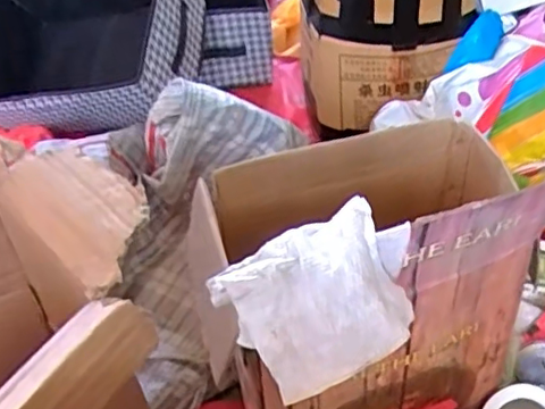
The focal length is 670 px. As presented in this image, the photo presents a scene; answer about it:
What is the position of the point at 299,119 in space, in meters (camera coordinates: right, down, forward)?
(0.062, -0.191, 1.525)

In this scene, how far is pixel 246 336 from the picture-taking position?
520mm

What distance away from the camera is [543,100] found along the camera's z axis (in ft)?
3.926

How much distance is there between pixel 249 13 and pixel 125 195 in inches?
37.20

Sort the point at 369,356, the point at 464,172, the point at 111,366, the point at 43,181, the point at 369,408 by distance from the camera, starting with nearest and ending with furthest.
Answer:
the point at 369,356 → the point at 111,366 → the point at 43,181 → the point at 369,408 → the point at 464,172

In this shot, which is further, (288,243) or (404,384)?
(404,384)

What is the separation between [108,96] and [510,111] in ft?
2.433

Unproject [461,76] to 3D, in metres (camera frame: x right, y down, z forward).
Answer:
(0.349, -0.236, 1.209)

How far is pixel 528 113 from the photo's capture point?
121.3 cm

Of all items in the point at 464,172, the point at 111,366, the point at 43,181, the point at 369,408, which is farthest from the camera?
the point at 464,172

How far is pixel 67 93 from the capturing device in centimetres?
130.7

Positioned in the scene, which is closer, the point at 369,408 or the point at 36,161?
the point at 36,161

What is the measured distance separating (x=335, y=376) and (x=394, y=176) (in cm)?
40.1

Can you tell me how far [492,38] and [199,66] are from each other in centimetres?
61.9

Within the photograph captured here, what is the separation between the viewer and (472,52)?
3.936 ft

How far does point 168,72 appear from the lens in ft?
4.175

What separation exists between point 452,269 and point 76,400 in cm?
33.6

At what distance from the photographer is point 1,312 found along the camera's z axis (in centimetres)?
84.2

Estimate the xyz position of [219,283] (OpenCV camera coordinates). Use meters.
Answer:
(-0.039, 0.060, 0.526)

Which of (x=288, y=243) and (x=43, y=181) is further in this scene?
(x=43, y=181)

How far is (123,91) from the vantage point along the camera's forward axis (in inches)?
48.68

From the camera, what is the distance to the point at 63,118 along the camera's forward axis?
1.371 metres

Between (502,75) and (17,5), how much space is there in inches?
46.01
